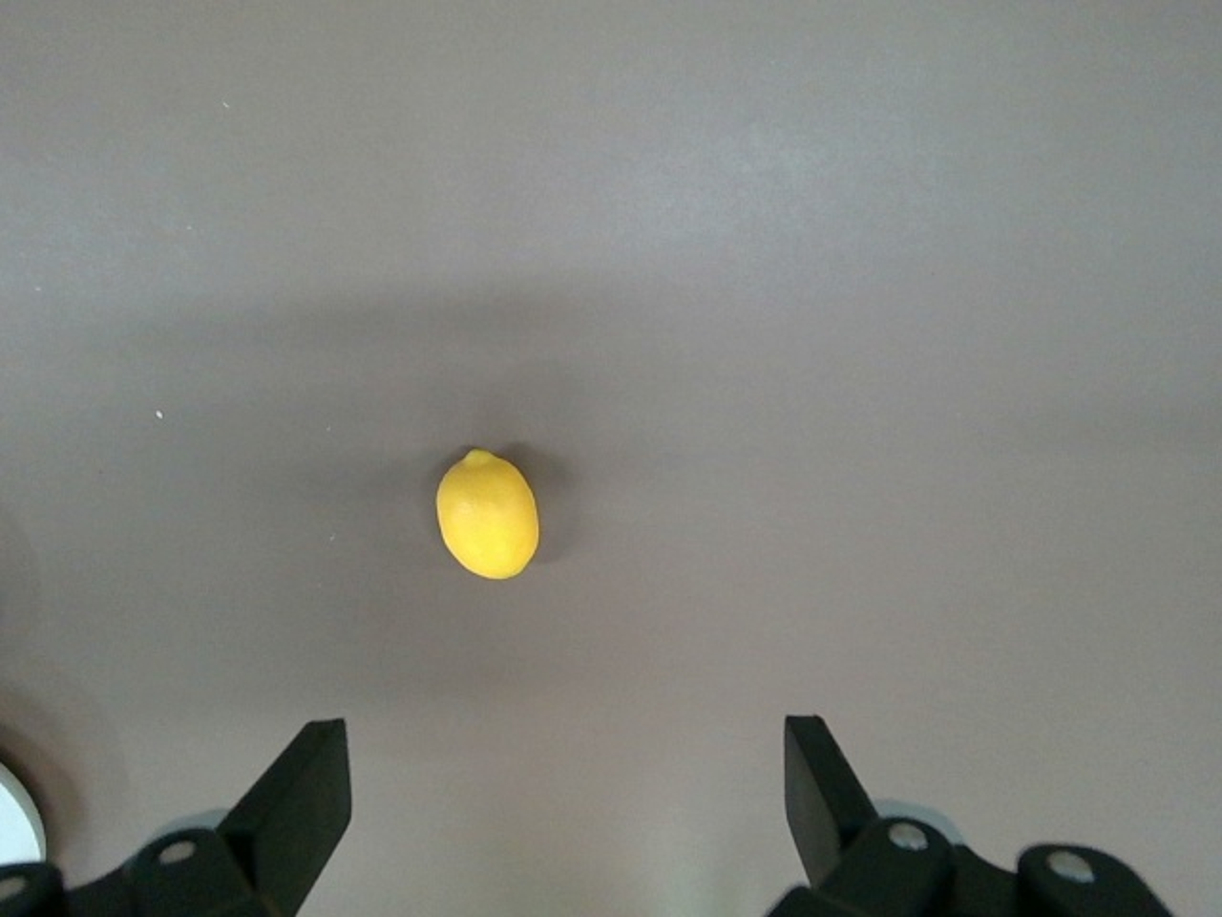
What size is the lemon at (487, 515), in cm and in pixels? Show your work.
Physical size ~ 8.6 cm
Edge pixels: (487, 451), (487, 577)
Size in the image = 577 - 451 = 126 px
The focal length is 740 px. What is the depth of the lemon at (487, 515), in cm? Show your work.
Distance = focal length * physical size / size in the image = 740 * 8.6 / 126 = 50.5 cm
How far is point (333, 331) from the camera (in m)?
0.50
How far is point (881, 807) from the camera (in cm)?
62.1
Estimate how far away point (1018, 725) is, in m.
0.60
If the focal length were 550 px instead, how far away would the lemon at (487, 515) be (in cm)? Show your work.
Distance = focal length * physical size / size in the image = 550 * 8.6 / 126 = 37.5 cm
